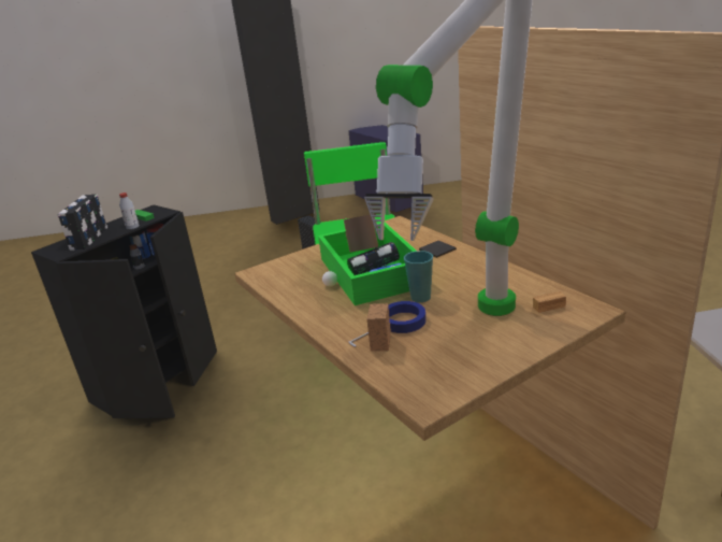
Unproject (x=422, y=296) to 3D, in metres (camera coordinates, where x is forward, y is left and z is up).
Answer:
(1.434, -0.149, -0.061)

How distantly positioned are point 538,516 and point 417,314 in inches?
39.56

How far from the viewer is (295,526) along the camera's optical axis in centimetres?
201.8

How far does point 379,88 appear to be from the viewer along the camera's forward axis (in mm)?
1007

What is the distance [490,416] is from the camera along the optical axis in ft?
7.852

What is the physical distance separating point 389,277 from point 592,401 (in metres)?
0.896

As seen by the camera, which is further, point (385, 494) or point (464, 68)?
point (385, 494)

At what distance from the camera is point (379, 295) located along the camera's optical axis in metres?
1.473

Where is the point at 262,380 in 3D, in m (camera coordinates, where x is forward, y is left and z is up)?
(2.779, 0.453, -0.504)

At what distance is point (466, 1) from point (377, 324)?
2.102 ft

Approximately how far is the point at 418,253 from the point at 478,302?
0.625ft

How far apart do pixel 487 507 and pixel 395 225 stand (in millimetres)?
998

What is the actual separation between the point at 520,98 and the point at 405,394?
63.4 cm

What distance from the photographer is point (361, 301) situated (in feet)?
4.801

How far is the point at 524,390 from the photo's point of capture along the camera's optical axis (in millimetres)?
2165

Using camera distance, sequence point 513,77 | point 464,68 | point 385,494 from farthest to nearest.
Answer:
point 385,494 > point 464,68 > point 513,77

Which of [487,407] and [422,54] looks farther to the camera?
[487,407]

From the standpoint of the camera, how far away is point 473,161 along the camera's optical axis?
6.563ft

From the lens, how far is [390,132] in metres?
0.999

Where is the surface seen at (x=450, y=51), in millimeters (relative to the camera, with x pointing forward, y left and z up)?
(1031, -156, 381)

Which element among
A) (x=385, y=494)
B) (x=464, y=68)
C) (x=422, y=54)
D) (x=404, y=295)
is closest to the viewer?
(x=422, y=54)

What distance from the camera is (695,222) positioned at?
4.613ft

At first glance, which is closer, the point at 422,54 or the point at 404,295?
the point at 422,54
